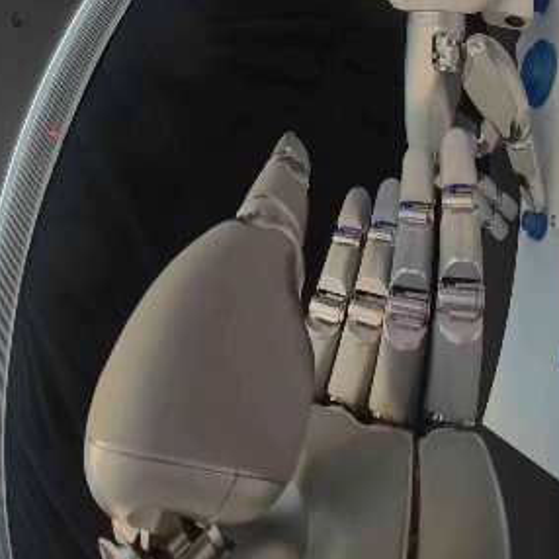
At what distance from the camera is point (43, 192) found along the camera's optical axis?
97.0cm

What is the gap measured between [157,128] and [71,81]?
72.2 cm

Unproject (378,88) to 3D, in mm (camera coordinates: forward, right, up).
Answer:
(580, 252, 378)

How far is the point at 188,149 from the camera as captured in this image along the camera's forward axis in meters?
0.717

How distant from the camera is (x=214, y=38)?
73.2 centimetres

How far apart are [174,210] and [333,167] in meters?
0.440

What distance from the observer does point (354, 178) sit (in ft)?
1.902

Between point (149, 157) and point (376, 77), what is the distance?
0.700 m

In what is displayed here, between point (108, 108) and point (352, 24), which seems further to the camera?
point (108, 108)

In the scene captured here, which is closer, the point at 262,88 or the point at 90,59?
the point at 262,88

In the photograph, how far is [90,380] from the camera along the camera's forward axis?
2.476ft

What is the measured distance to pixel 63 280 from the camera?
844 millimetres

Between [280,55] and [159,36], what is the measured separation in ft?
1.857

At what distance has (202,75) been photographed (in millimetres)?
729

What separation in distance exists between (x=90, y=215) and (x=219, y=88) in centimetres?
59.5

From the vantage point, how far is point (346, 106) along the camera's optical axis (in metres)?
0.597

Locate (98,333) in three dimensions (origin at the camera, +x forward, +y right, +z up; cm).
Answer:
(76.3, -59.2, -15.4)

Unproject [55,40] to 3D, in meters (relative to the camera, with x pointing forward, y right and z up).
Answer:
(0.786, -1.072, 0.887)

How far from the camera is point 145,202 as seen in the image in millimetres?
749

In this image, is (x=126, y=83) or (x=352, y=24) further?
(x=126, y=83)

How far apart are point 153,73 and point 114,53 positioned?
0.374m
